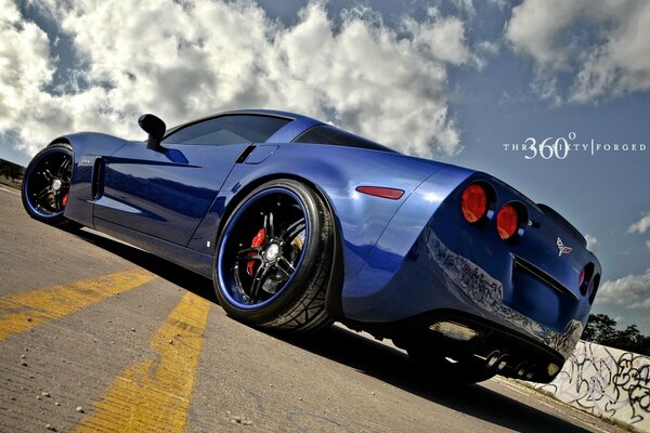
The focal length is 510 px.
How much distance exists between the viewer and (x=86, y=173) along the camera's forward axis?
4414 mm

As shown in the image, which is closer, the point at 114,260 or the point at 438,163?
the point at 438,163

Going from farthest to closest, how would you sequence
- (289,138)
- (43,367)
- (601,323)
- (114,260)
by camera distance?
(601,323), (114,260), (289,138), (43,367)

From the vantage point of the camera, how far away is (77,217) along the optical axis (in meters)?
4.36

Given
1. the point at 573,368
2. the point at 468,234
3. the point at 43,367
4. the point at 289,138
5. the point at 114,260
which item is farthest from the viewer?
the point at 573,368

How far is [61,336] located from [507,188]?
1.94 meters

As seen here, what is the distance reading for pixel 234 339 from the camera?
2.22m

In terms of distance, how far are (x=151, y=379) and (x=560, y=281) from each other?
2.10 metres

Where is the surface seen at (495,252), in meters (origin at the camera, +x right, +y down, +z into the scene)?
(0.78, 0.17, 2.34)

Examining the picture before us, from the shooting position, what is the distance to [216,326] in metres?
2.41

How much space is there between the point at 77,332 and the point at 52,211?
12.6ft

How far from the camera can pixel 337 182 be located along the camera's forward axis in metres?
2.52

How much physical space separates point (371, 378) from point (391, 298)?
0.56 meters

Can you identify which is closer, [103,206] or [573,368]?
[103,206]

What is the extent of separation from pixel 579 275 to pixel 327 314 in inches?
56.0

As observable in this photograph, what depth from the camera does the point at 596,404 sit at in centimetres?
818

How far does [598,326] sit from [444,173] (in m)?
56.5

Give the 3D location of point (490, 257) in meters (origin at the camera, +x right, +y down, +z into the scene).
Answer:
(0.75, 0.18, 2.31)

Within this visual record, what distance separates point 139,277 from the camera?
3.27 meters

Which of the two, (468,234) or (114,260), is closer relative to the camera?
(468,234)

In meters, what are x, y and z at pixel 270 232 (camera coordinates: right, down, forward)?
(-0.30, 0.09, 2.83)

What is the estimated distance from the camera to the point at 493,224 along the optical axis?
7.66 feet

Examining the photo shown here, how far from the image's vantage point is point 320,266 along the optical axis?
2404 millimetres
